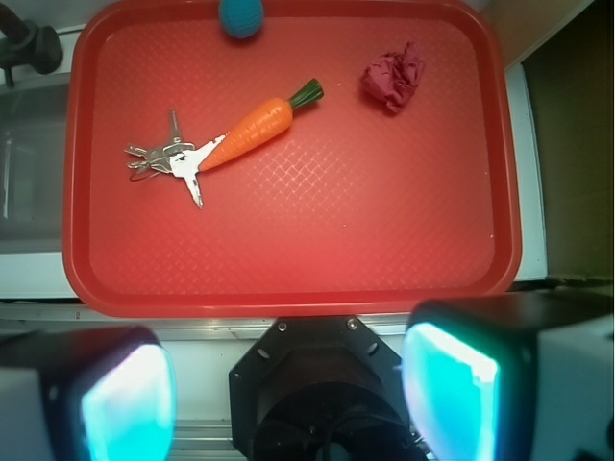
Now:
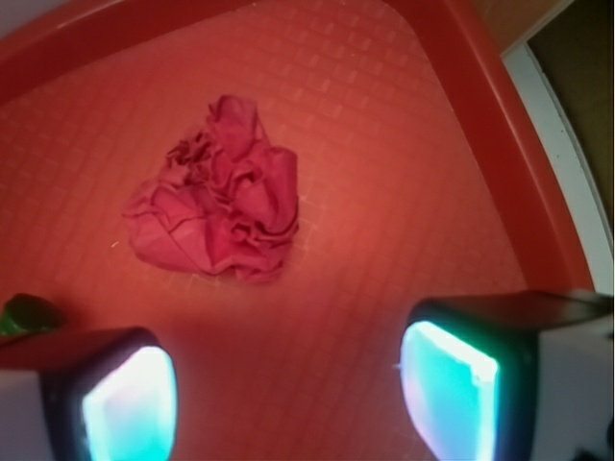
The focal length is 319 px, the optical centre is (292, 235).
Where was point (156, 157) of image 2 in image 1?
[362, 61]
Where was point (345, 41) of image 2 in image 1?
[446, 47]
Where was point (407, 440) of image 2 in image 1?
[420, 198]
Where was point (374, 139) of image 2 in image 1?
[444, 85]
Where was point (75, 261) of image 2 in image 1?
[320, 85]
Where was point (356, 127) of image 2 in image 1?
[439, 78]
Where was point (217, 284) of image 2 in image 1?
[369, 113]
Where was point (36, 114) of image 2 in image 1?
[320, 28]
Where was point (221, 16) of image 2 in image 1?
[402, 20]
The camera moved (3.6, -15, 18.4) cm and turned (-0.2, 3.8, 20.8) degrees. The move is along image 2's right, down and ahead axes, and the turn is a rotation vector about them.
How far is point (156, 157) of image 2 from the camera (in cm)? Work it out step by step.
Same point in image 1: (362, 61)
Lens distortion: small
With the camera's turn undone = (362, 61) rotated by (0.2, -3.8, -20.8) degrees = (275, 51)
Parallax in x = 275 - 156 = 119 px
Pixels from centre = 275 - 292 = -17 px
Depth = (focal length * move right - pixels from centre * move ahead) / parallax = (319 * 3.6 - (-17) * 18.4) / 119 = (1148.4 - (-312.8)) / 119 = 1461.2 / 119 = 12.3 cm
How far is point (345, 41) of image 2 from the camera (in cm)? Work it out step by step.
Same point in image 1: (446, 47)
Lens distortion: too large to triangulate
Estimated depth ~ 12.6 cm
